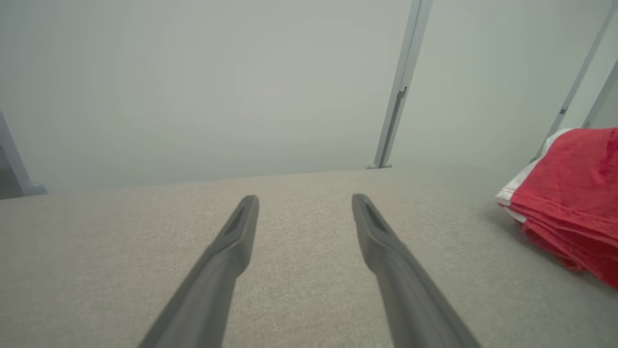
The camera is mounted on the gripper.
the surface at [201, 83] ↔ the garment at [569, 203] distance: 69.3 cm
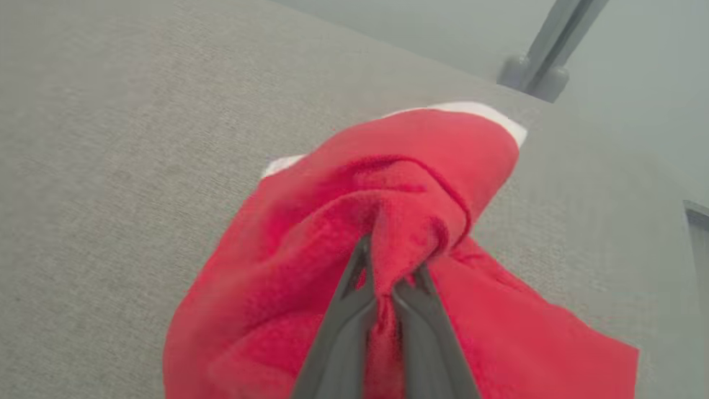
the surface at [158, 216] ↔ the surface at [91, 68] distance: 16.7 cm
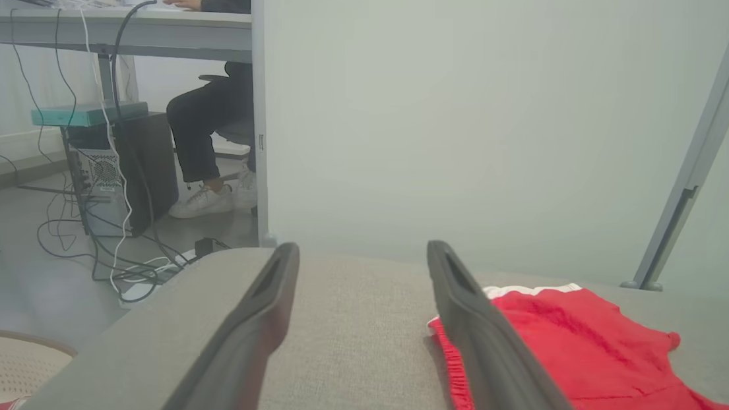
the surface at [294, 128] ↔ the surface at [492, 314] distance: 78.3 cm
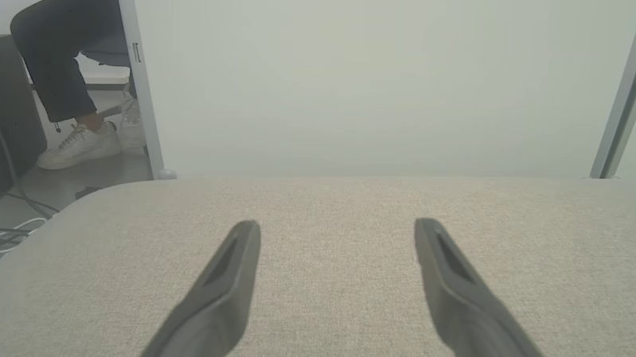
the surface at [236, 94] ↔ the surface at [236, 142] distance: 10.4 cm
